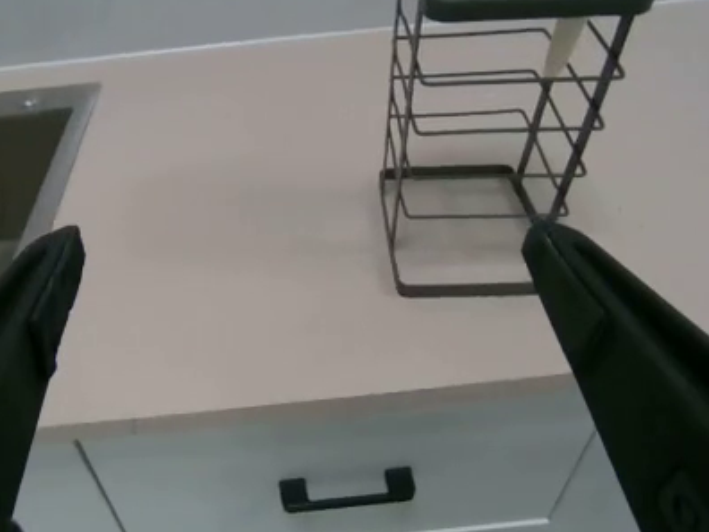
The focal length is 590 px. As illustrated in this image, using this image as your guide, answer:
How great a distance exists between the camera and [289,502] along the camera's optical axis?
435 millimetres

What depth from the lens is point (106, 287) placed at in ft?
1.35

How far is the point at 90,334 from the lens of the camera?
37.7 centimetres

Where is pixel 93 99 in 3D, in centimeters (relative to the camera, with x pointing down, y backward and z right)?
(-19.0, -63.3, -29.6)

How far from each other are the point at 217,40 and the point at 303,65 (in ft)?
0.46

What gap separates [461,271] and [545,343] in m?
0.08

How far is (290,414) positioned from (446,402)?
9.5 centimetres

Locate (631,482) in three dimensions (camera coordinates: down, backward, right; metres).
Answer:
(0.034, -0.098, 0.043)

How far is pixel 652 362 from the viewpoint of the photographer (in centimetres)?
9.3

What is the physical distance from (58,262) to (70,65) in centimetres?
72.6

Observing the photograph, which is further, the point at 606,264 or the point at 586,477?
the point at 586,477

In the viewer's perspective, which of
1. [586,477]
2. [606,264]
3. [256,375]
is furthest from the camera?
[586,477]

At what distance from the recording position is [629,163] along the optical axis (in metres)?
0.55

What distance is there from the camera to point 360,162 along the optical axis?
547 millimetres

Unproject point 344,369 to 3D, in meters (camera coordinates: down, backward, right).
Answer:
(0.065, -0.366, -0.007)

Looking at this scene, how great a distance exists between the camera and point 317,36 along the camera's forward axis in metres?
0.79

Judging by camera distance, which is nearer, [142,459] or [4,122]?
[142,459]

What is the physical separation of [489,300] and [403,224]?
0.310ft

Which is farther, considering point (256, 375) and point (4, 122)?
point (4, 122)

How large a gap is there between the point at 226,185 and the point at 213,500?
0.26 meters

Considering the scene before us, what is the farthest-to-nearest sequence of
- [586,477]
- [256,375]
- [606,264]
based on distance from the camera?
[586,477], [256,375], [606,264]

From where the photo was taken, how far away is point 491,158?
21.91 inches

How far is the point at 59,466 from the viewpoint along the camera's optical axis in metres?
0.37
